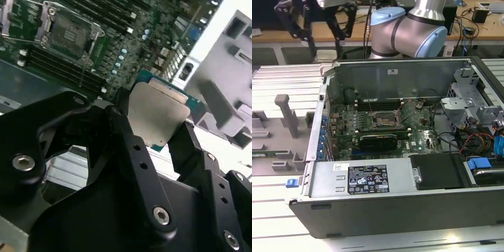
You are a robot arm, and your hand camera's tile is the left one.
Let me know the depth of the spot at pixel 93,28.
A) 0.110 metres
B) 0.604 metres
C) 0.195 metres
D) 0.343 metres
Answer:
D) 0.343 metres
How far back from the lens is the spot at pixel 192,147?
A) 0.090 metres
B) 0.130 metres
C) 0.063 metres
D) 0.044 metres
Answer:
B) 0.130 metres
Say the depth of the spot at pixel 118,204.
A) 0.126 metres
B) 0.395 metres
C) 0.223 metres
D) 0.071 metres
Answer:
D) 0.071 metres
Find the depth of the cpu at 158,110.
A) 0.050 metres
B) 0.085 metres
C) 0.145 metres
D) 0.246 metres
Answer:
C) 0.145 metres
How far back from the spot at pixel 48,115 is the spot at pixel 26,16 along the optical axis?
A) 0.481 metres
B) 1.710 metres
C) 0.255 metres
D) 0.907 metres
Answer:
C) 0.255 metres
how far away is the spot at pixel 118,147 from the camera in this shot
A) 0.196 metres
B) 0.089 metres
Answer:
B) 0.089 metres
